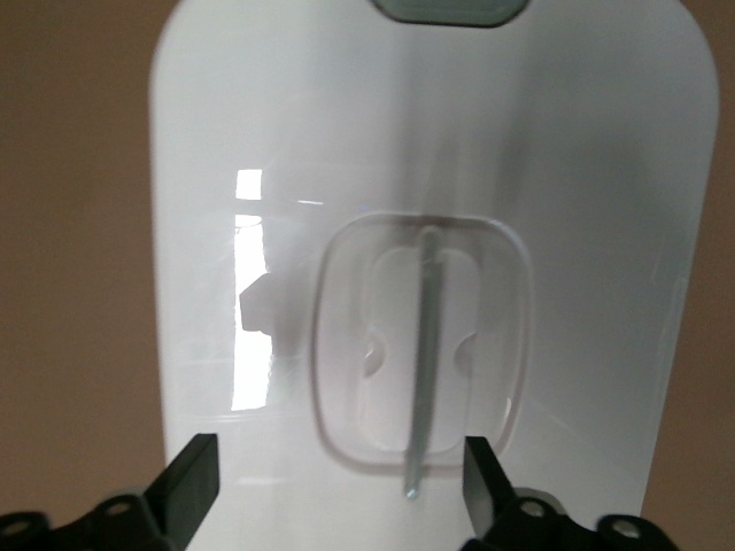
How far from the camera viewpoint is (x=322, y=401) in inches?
8.73

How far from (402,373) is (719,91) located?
19.7 centimetres

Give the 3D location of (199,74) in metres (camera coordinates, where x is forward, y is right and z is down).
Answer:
(0.188, -0.073, -0.088)

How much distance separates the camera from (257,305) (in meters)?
0.211

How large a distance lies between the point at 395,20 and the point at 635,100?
0.113 metres

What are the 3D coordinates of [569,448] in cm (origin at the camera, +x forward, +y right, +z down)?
(23.4, 10.5, 8.9)

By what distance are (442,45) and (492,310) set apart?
0.121 m

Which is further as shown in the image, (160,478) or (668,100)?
(668,100)

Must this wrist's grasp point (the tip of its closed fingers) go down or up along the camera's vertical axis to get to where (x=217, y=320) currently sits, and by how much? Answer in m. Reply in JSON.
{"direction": "up", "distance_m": 0.043}

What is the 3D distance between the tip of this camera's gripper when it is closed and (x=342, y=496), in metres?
0.087

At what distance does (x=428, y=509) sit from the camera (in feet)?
0.774

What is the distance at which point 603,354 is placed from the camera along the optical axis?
225 mm

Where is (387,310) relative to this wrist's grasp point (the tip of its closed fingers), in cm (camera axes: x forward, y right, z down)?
(4.8, 1.8, -4.8)

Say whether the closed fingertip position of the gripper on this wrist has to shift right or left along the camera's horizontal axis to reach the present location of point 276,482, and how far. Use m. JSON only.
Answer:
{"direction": "left", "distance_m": 0.039}

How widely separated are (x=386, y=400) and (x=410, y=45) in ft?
0.537

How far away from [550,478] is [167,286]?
0.218m

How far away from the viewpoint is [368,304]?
21.1 cm

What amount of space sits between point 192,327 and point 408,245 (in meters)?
0.110

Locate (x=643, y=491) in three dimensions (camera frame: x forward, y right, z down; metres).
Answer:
(0.252, 0.156, 0.121)

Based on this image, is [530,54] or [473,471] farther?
[530,54]

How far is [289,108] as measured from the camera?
192mm

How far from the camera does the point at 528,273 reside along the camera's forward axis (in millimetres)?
212

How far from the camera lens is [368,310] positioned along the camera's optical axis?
0.212 meters

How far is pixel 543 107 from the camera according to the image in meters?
0.196

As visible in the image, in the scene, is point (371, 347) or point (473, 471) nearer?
point (473, 471)
